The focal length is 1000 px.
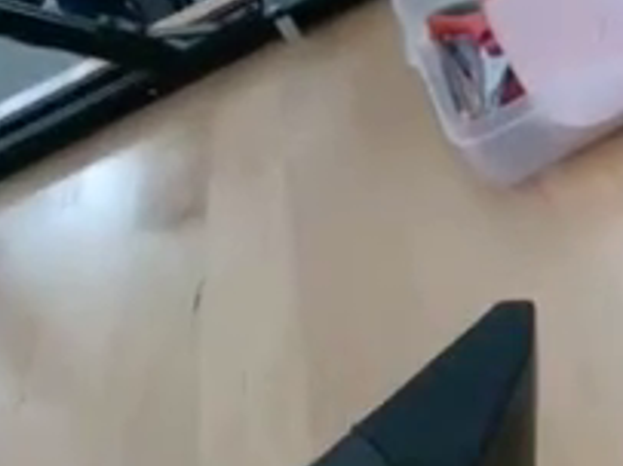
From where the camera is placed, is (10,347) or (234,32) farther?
(234,32)

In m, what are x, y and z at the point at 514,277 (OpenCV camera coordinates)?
(0.078, 0.017, 0.382)

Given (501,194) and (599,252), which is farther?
(501,194)

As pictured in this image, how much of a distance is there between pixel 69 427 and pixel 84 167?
0.297 meters

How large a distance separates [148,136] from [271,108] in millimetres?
108

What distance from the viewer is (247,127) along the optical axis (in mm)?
645

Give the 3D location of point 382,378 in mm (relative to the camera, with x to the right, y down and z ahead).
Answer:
(27, 54, 380)

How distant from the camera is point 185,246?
55.3cm

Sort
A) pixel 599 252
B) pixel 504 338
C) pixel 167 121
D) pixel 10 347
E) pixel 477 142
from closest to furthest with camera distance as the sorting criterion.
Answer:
1. pixel 504 338
2. pixel 599 252
3. pixel 477 142
4. pixel 10 347
5. pixel 167 121

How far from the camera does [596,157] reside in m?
0.415

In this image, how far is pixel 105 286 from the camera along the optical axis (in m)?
0.566

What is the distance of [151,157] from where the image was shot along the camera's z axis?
683 millimetres

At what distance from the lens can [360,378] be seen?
387mm

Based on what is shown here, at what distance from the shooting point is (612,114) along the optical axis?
40.8 centimetres

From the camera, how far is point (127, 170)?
2.262ft

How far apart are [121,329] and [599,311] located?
25.5 cm

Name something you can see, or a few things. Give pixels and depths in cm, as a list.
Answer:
- box (553, 53): 42.3 cm

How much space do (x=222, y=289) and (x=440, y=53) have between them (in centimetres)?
15.9
